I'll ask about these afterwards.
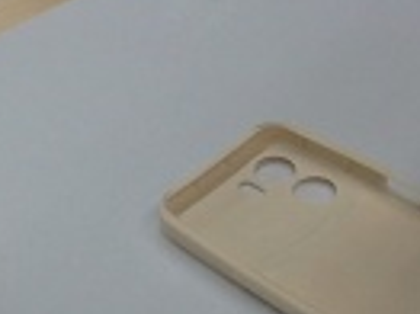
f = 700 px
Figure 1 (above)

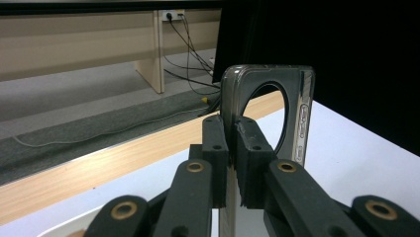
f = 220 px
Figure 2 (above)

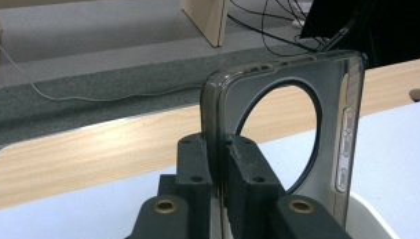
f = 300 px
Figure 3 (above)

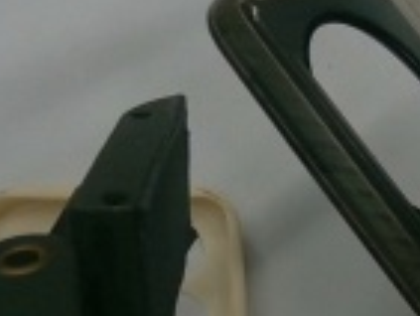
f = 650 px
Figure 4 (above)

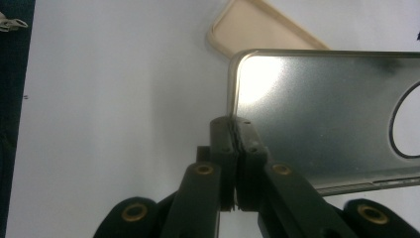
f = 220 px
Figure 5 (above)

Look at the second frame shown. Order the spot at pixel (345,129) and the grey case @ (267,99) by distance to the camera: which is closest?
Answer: The closer one is the spot at pixel (345,129).
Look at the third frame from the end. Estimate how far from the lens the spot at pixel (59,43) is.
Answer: Roughly 1692 mm from the viewpoint.
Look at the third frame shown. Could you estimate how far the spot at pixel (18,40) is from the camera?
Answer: The depth is 1685 mm.
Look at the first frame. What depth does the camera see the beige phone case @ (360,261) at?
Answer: Maybe 280 mm.
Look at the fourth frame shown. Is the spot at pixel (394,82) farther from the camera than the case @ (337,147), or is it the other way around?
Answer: It would be the spot at pixel (394,82).
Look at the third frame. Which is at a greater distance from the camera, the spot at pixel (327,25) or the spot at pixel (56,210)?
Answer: The spot at pixel (327,25) is deeper.
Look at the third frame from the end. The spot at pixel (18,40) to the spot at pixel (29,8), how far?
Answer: Best guess: 439 mm.
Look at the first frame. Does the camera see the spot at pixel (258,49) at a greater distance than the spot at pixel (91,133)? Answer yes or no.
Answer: yes
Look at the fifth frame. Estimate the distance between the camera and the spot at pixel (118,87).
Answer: Depth: 176 mm.
